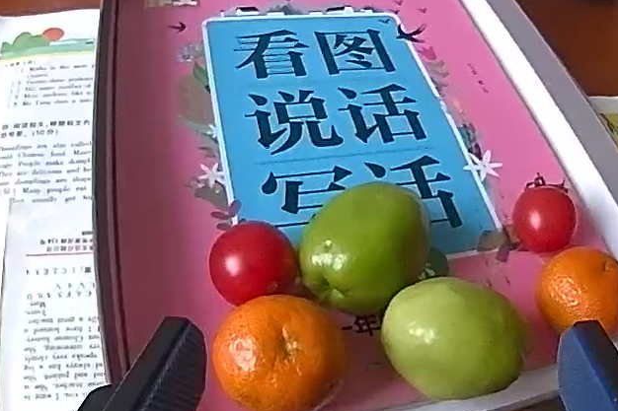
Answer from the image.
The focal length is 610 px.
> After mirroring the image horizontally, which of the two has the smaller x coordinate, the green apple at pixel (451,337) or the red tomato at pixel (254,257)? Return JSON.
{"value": "the green apple"}
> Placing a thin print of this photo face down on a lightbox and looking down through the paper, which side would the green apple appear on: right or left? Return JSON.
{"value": "left"}
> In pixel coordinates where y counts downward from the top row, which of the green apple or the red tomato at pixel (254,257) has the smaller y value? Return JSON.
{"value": "the red tomato"}
